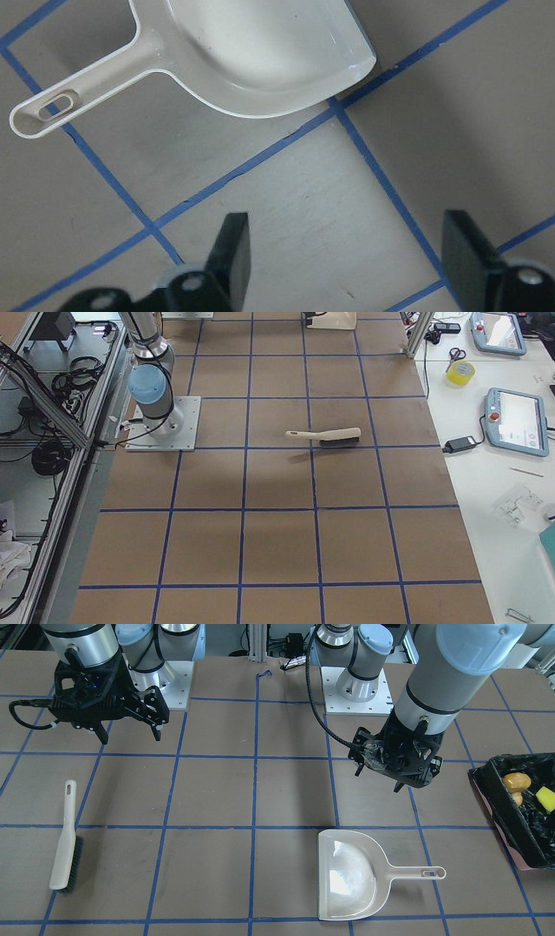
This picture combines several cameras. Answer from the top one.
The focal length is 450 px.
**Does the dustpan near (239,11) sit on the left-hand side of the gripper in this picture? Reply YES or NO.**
YES

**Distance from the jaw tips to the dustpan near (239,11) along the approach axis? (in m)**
0.284 metres

